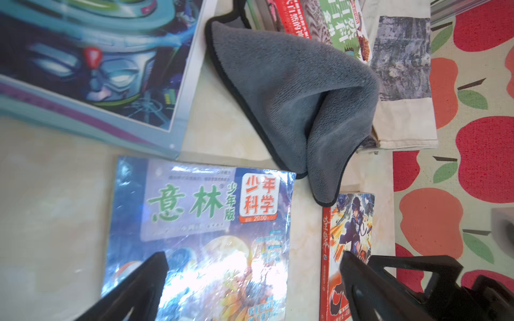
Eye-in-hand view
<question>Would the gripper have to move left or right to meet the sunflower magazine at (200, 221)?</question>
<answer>left</answer>
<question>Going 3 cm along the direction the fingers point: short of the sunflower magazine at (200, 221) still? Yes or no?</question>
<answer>yes</answer>
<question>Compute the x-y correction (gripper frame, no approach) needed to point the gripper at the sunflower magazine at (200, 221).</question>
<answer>5.3 cm left, 4.5 cm down</answer>
